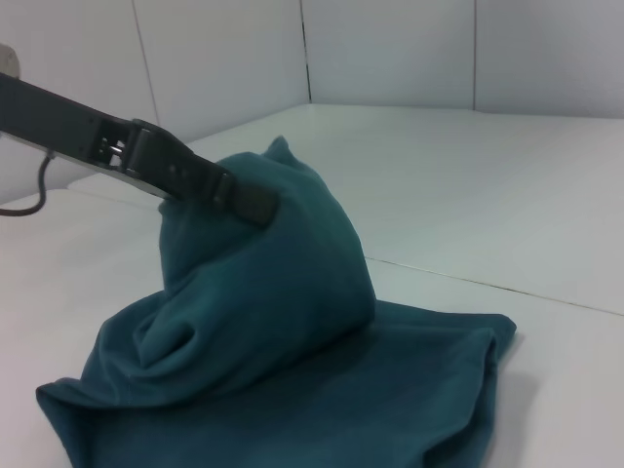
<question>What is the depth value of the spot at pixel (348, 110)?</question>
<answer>around 1196 millimeters</answer>
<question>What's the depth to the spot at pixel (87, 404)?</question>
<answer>around 378 millimeters</answer>
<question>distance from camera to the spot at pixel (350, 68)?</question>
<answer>around 1205 millimeters</answer>
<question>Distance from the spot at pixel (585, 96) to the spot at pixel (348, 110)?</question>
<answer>around 441 millimeters</answer>
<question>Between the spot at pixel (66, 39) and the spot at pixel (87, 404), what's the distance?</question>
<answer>around 691 millimeters</answer>
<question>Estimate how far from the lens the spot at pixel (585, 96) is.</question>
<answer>around 947 millimeters</answer>
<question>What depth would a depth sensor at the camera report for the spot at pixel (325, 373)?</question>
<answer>around 397 millimeters</answer>
